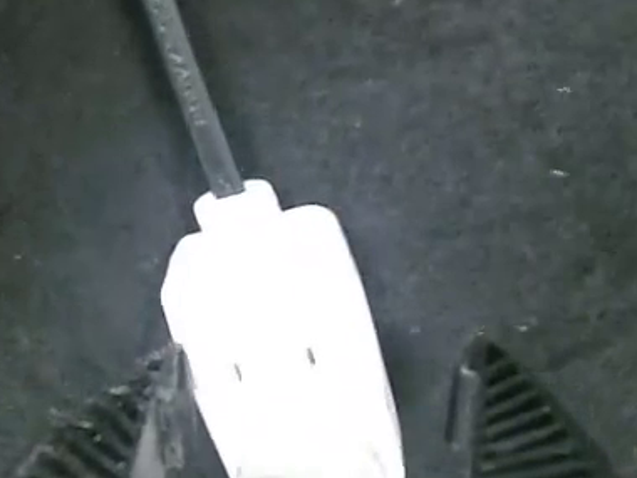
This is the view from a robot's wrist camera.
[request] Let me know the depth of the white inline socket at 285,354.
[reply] Somewhere near 116 mm.
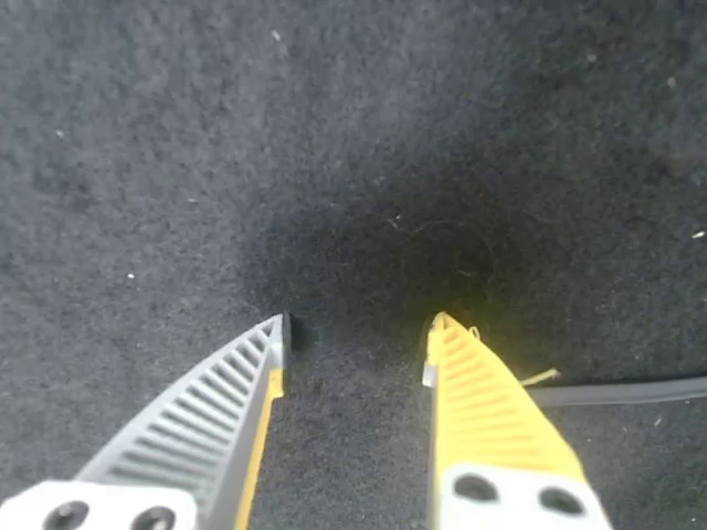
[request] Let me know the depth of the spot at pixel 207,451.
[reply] Somewhere near 88 mm.
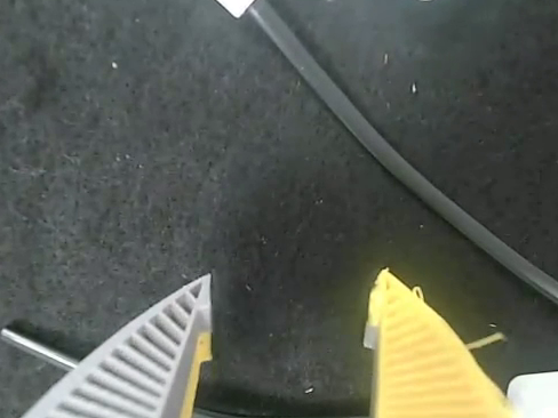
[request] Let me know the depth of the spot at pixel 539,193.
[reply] Somewhere near 130 mm.
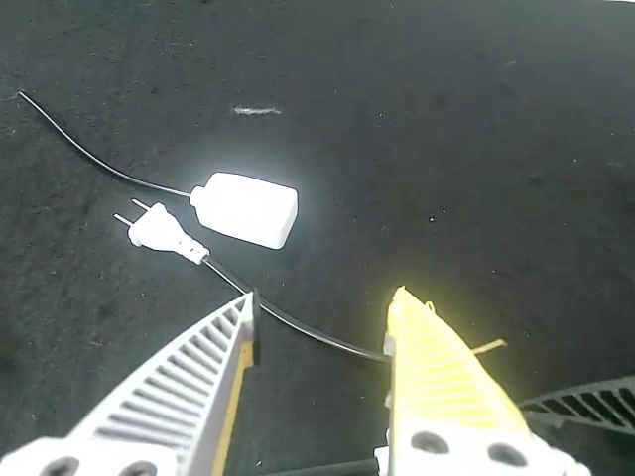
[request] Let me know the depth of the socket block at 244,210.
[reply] Somewhere near 232 mm.
